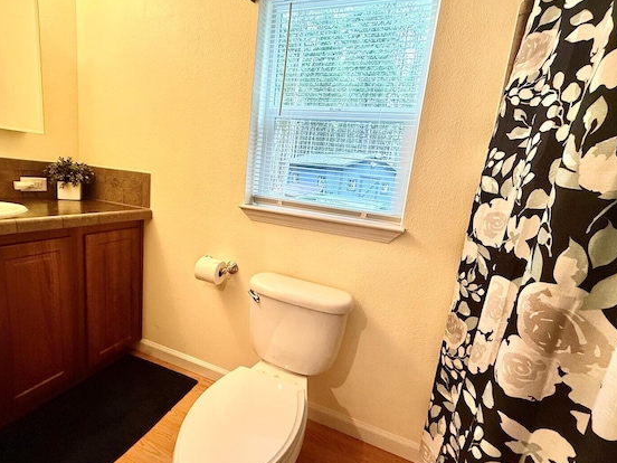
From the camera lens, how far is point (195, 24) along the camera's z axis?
1279mm

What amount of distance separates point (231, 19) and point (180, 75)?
0.35 metres

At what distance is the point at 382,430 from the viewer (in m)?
1.30

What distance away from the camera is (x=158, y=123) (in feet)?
4.64

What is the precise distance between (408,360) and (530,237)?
2.60 ft

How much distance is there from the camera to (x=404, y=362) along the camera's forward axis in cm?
121

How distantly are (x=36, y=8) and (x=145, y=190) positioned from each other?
102cm

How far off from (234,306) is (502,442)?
3.86ft

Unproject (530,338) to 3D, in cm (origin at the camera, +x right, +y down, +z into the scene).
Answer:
(39, 19, 50)

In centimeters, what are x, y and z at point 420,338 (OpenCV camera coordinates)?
(46, 44, 117)

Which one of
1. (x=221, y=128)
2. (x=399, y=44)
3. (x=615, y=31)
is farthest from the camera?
(x=221, y=128)

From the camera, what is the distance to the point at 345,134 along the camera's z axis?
122 centimetres

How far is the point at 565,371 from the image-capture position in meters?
0.49

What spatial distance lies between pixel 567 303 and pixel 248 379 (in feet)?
3.22

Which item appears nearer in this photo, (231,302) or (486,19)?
(486,19)

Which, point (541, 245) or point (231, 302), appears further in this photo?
point (231, 302)

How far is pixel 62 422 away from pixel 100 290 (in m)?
0.57

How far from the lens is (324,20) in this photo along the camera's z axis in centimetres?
118

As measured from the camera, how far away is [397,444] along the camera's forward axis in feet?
4.20

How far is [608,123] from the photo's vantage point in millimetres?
432

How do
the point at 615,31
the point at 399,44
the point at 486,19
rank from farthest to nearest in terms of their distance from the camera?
the point at 399,44 > the point at 486,19 > the point at 615,31

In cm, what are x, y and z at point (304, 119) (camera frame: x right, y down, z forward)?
(-2, -51, 127)
